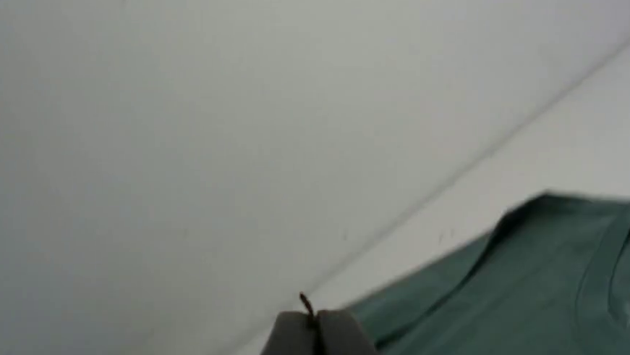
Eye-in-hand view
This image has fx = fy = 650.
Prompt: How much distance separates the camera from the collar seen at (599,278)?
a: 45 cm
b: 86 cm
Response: a

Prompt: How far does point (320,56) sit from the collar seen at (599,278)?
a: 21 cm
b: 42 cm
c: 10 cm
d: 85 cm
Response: b

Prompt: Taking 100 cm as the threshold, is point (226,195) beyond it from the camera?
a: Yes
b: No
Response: b

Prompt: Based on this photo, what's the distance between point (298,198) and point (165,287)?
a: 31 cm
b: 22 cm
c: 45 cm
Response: b

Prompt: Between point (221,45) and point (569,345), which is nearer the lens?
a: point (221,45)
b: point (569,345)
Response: b

